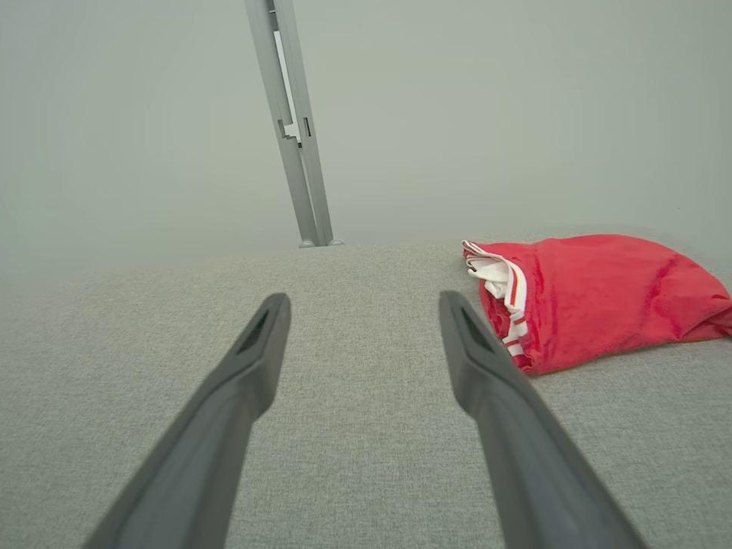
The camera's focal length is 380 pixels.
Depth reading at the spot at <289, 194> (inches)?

31.7 in from the camera.

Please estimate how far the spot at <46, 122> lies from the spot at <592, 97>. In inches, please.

It comes to 42.8 in.

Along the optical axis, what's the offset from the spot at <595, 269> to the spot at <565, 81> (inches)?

12.5 in more distance.

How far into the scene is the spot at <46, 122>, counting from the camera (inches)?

It's about 29.4 in away.

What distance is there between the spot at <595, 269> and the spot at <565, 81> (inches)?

That's roughly 19.0 in.

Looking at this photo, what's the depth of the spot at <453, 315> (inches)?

Estimated at 3.9 in.

